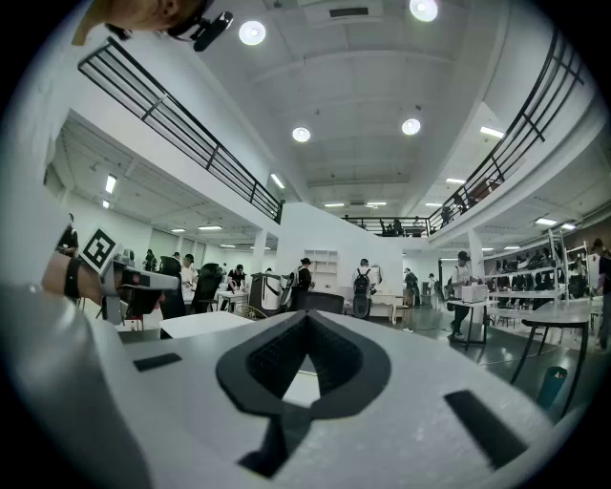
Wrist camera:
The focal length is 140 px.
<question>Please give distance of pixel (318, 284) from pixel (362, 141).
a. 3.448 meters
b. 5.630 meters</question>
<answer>b.</answer>
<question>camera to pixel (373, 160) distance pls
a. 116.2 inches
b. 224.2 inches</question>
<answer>b.</answer>
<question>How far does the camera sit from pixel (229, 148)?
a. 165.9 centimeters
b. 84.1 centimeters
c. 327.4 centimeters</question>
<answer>c.</answer>
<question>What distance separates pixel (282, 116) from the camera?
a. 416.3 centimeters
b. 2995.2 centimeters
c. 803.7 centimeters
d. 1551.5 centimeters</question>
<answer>a.</answer>
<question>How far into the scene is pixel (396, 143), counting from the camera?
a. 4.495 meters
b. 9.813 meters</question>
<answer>a.</answer>
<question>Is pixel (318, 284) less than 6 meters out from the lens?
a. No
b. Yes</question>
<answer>b.</answer>
